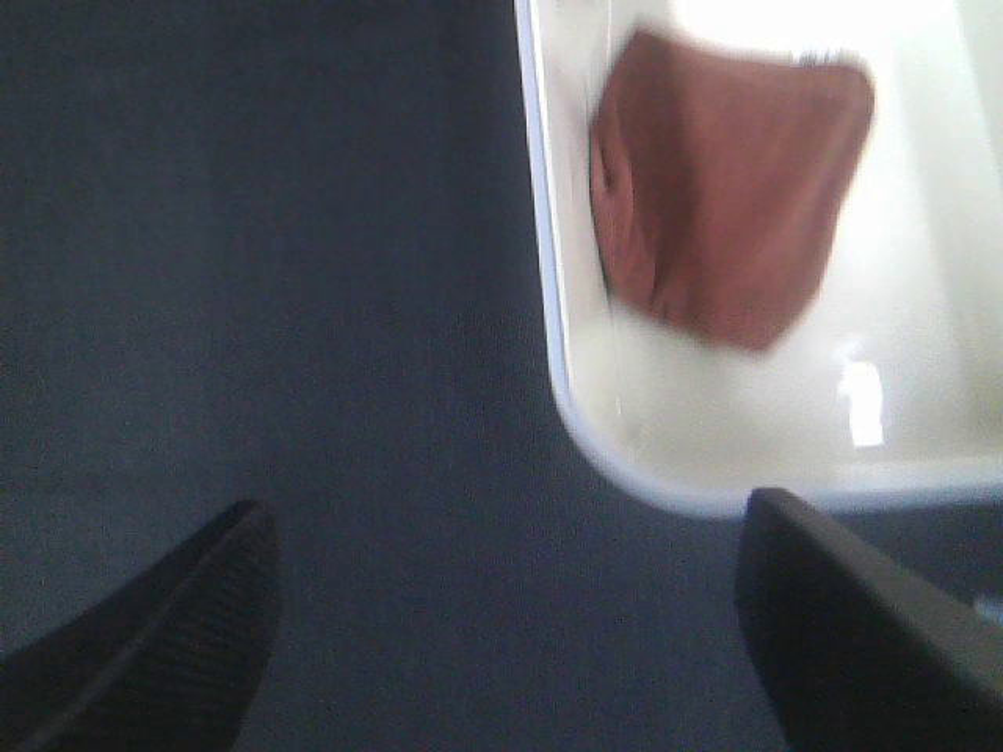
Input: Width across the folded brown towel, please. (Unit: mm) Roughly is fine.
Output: 144
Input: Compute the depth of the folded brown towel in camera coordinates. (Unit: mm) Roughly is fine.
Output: 443
